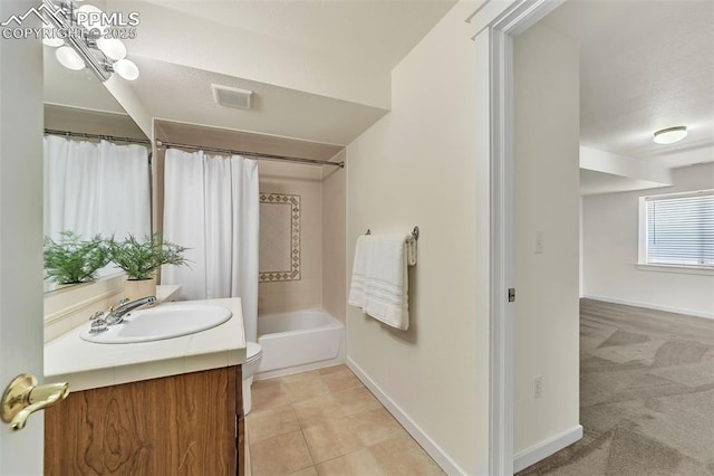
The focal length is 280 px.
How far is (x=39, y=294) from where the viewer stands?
49 centimetres

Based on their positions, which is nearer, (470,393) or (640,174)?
(470,393)

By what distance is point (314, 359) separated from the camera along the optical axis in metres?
2.58

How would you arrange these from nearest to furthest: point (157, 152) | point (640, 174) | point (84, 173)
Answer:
point (84, 173), point (157, 152), point (640, 174)

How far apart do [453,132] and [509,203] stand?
1.49 ft

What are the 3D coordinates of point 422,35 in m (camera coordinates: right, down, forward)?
(0.37, -1.14, 1.59)

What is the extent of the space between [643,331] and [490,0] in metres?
4.43

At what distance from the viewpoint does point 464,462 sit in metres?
1.35

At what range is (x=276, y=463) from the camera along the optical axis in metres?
1.51

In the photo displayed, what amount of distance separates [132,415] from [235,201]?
5.92 ft

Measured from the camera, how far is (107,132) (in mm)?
1344

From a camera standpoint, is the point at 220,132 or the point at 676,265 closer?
the point at 220,132

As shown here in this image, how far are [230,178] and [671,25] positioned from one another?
2966 millimetres

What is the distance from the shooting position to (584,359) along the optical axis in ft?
8.80

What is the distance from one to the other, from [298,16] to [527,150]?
1.37 metres

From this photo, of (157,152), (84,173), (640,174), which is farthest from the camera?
(640,174)

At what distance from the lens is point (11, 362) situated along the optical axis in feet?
1.36

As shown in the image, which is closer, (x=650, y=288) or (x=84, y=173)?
(x=84, y=173)

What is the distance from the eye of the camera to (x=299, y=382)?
2.35m

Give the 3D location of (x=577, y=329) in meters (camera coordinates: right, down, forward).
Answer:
(1.25, 0.52, 1.59)

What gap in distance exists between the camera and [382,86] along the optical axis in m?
1.95

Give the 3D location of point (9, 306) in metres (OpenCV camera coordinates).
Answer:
(-0.51, 0.10, 0.41)

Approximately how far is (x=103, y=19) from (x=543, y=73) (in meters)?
2.06
